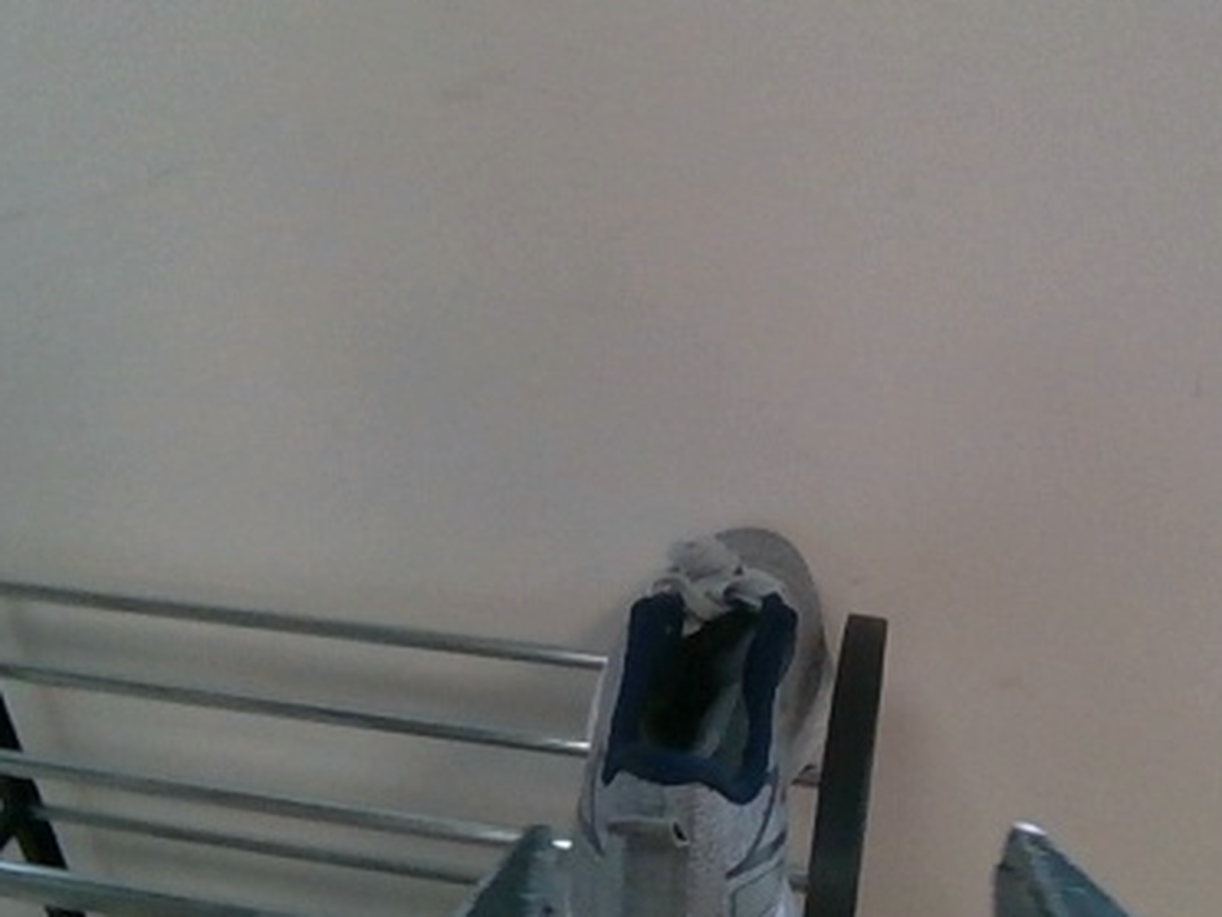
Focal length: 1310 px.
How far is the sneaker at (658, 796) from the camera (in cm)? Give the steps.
Physical size ≈ 7.1 cm
Edge pixels: (585, 788), (787, 812)
Size in pixels = √((787 − 585)² + (812 − 788)²) = 203 px
Depth = focal length × physical size ÷ size in pixels = 1310 × 7.1 ÷ 203 = 45.8 cm
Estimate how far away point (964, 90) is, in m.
0.491
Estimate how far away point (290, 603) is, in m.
0.658
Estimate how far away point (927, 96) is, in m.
0.494
